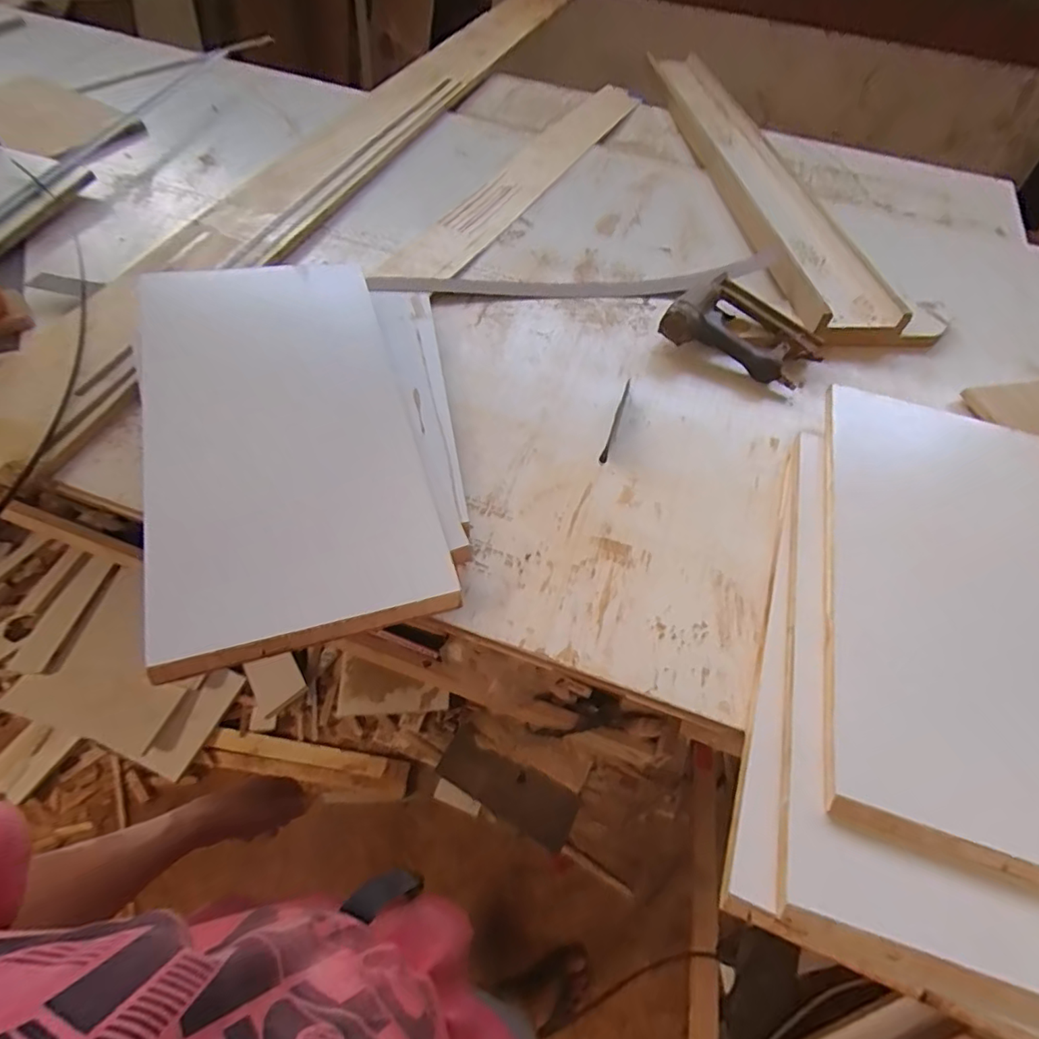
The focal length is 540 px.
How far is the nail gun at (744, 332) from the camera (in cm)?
86.1
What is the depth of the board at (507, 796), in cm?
121.5
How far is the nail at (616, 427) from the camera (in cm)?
78.8
